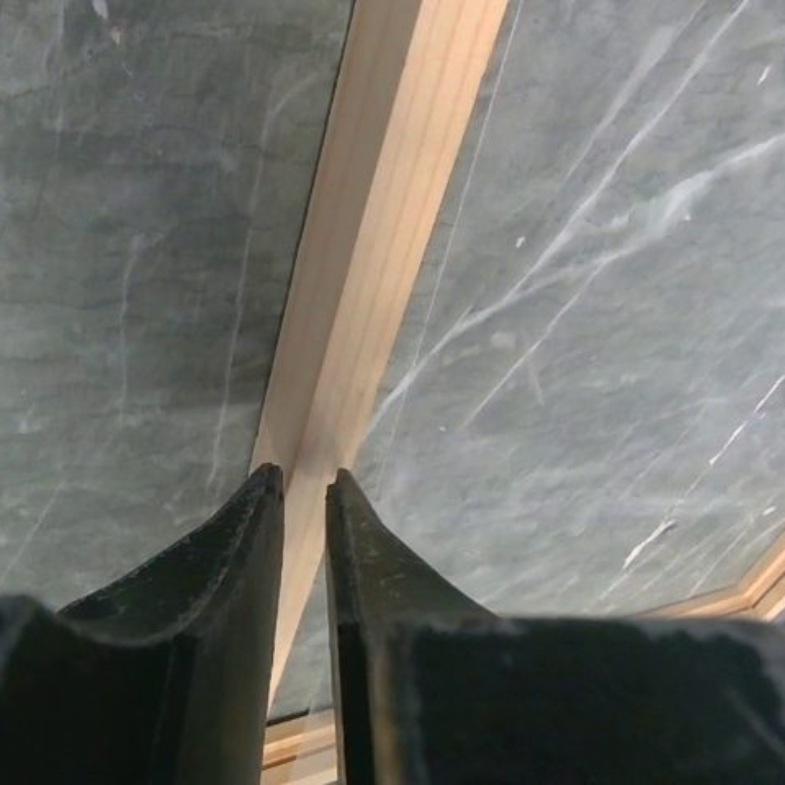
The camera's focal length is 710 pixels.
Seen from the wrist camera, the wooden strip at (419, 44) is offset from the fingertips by 19 mm right.
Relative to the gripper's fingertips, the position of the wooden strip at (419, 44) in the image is higher.
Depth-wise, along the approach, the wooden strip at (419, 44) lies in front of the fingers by 33 mm.
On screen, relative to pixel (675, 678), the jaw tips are higher.
